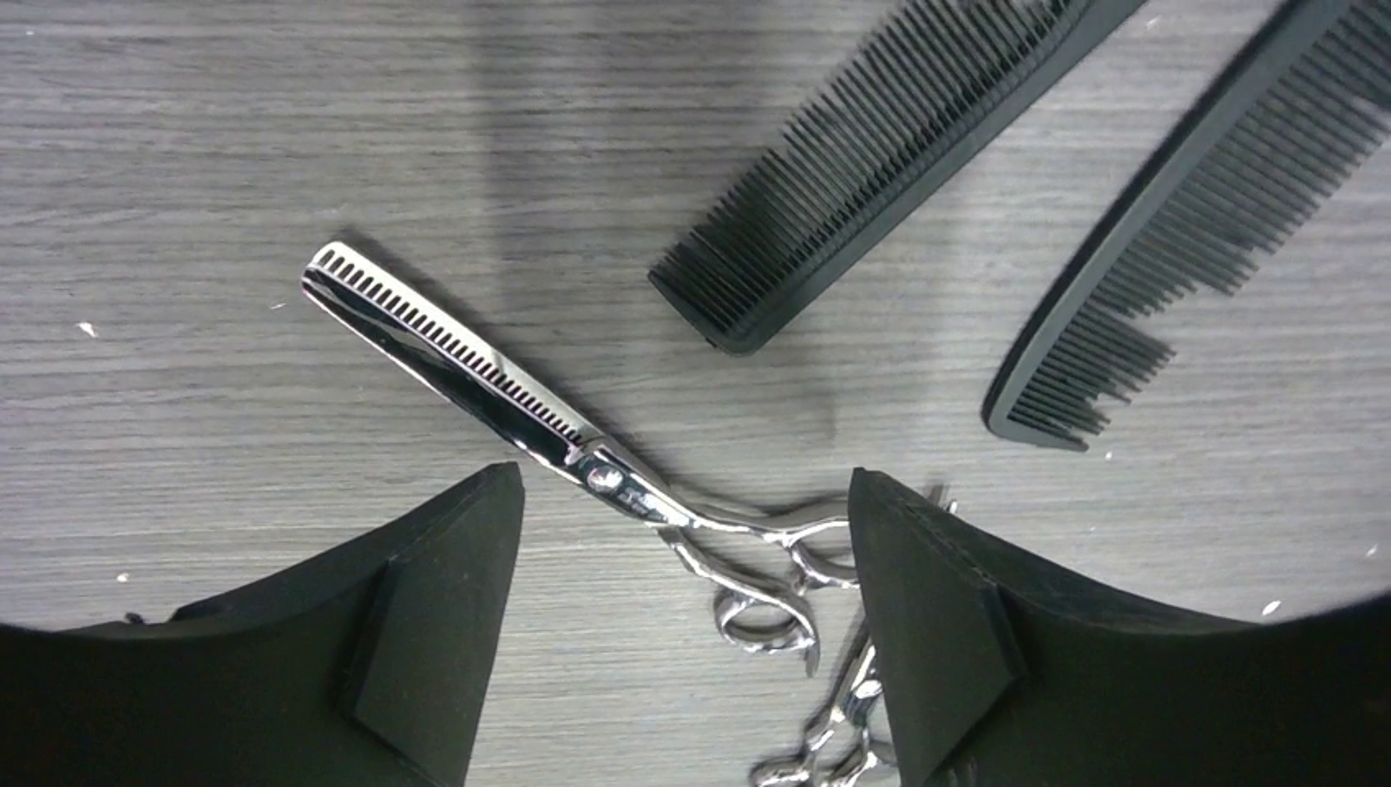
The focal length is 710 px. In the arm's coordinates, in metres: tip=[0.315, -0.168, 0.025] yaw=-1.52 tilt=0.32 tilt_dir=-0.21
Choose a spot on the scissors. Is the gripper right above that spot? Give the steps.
Scissors: at (384, 310)
Going straight down, the gripper lands at: (676, 449)
Offset right in the image: about -0.054 m
Offset up in the image: about 0.037 m
Image right, in the arm's axes = (cos(yaw), sin(yaw)) = (cos(-1.52), sin(-1.52)) = (0.051, -0.999)
Image up, in the arm's axes = (-sin(yaw), cos(yaw)) = (0.999, 0.051)
Move = offset right * image right + offset up * image up = -0.054 * (0.051, -0.999) + 0.037 * (0.999, 0.051) = (0.034, 0.056) m
New position = tip + move = (0.315, -0.168) + (0.034, 0.056) = (0.349, -0.112) m
Distance to move = sqrt(0.034^2 + 0.056^2) = 0.066 m
Lined up (within 0.02 m)? 0.066 >= 0.02, so no
